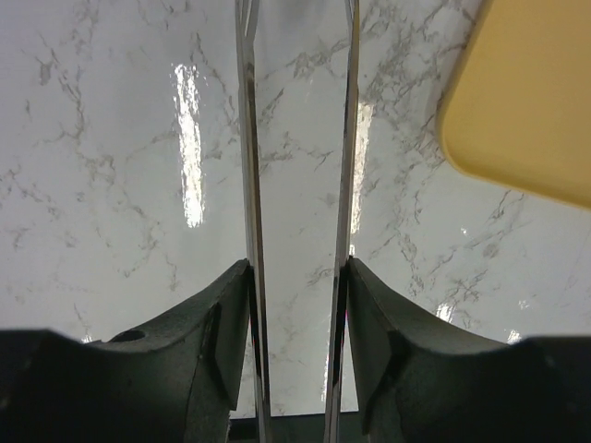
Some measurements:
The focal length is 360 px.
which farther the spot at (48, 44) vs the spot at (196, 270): The spot at (196, 270).
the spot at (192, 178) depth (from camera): 22.3 centimeters.
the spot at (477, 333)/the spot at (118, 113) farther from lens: The spot at (477, 333).
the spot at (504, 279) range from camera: 28.6 centimeters.
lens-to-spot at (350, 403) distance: 32.6 centimeters.
